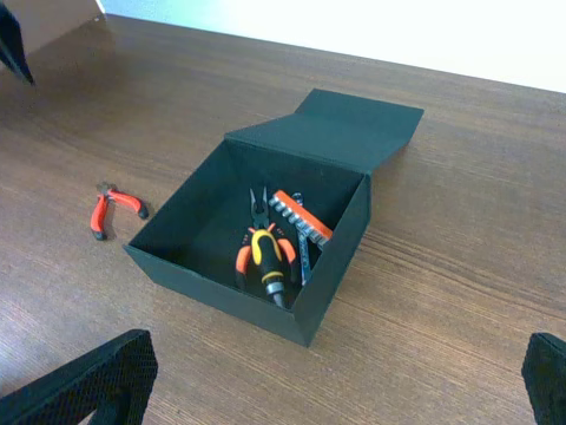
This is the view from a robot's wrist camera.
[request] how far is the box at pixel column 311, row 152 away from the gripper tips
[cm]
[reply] approximately 37.7cm
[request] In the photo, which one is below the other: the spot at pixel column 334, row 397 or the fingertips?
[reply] the spot at pixel column 334, row 397
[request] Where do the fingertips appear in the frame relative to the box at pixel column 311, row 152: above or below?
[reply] below
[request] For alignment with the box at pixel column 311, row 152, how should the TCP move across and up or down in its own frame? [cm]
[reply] left: 3.5cm; down: 5.5cm
